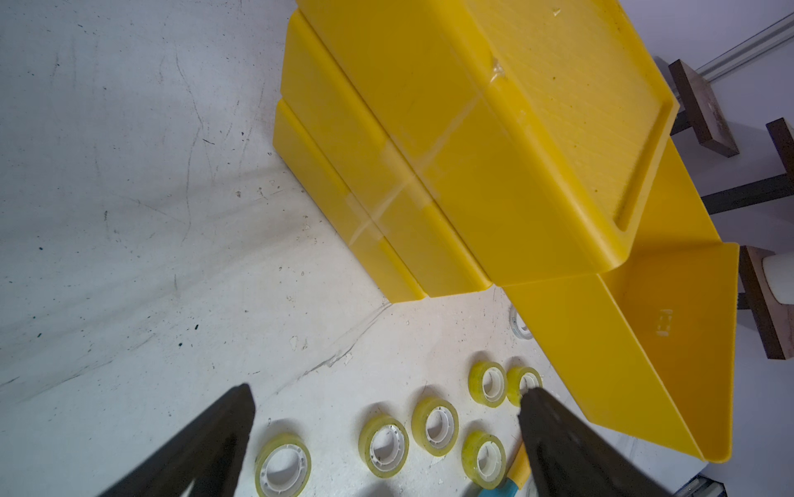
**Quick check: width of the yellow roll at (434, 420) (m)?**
0.052 metres

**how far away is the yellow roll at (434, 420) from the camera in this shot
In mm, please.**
305 millimetres

